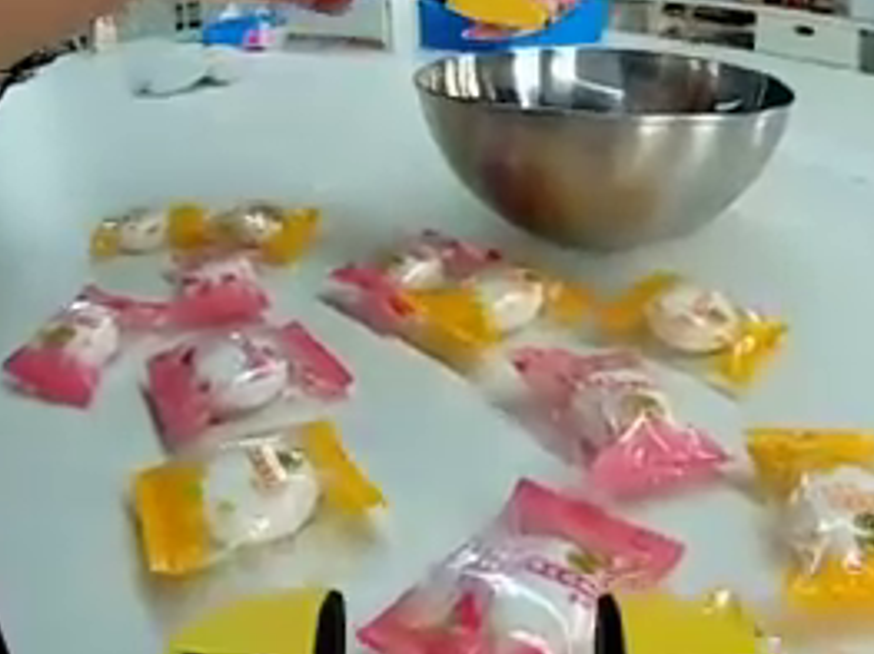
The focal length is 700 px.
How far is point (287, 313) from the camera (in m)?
0.315
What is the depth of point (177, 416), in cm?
22.8
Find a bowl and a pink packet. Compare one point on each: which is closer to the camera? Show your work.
Bowl: at (603, 147), depth ≈ 28.1 cm
Pink packet: at (483, 639), depth ≈ 14.2 cm
Compare the depths: 14.2 < 28.1
Closer: pink packet
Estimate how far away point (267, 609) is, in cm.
9.6
